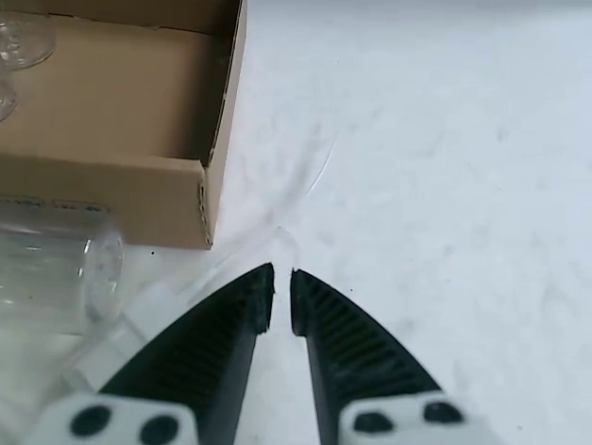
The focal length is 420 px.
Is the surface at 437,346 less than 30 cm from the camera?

yes

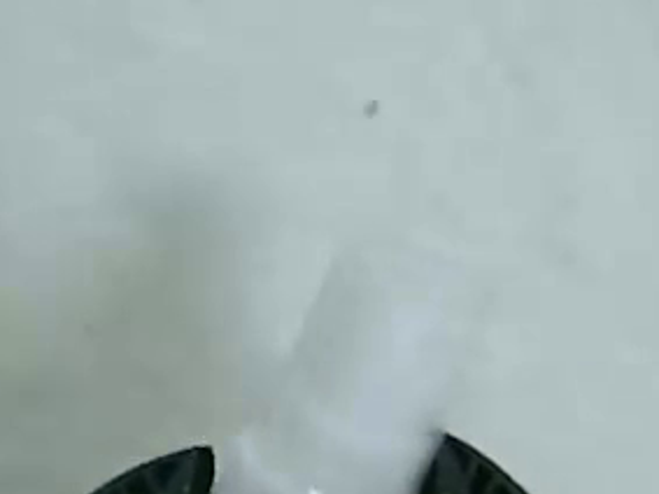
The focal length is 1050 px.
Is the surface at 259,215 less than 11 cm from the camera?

no

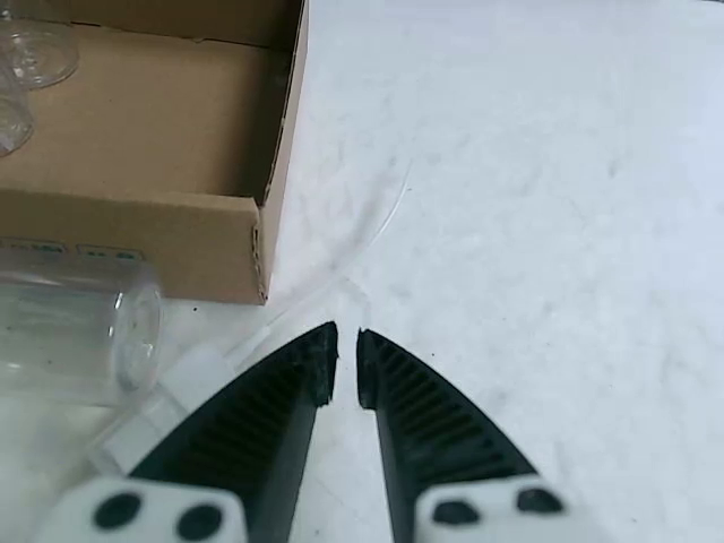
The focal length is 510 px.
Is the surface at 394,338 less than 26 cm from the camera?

yes

